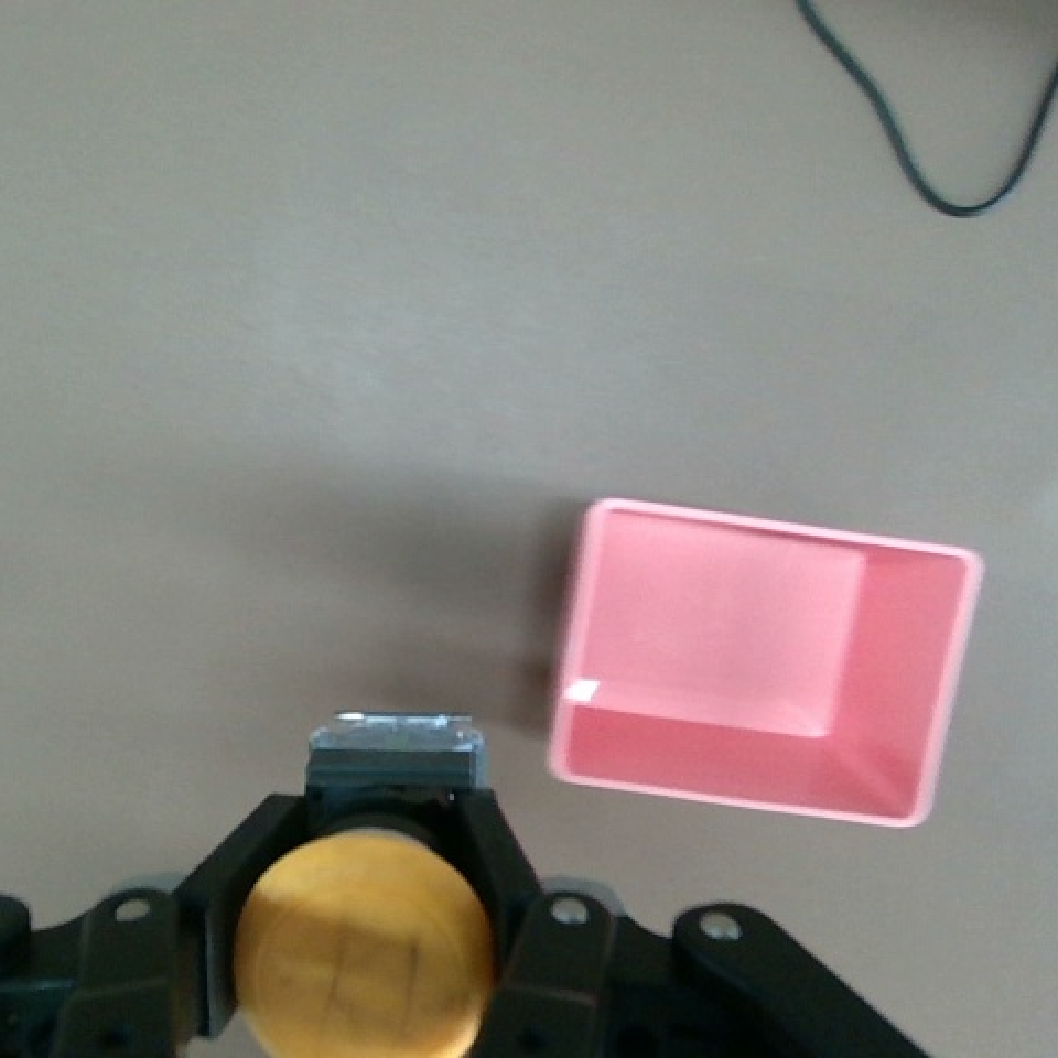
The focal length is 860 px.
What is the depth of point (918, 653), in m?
0.338
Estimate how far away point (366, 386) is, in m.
0.375
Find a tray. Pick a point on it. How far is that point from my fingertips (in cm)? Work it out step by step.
Where the fingertips would meet: pixel (385, 843), depth ≈ 16.4 cm
Tray: pixel (922, 664), depth ≈ 33.4 cm
Ahead = object depth − fingertip depth = 33.4 − 16.4 = 17.0 cm
Right of the fingertips ≈ 20.1 cm
Down from the fingertips ≈ -0.8 cm
Straight-line distance = √(ahead² + right² + down²) = √(17.0² + 20.1² + (-0.8)²) = 26.3 cm
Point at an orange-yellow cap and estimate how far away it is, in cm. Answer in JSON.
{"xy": [366, 955], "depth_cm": 12.0}
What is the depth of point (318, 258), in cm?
36.8
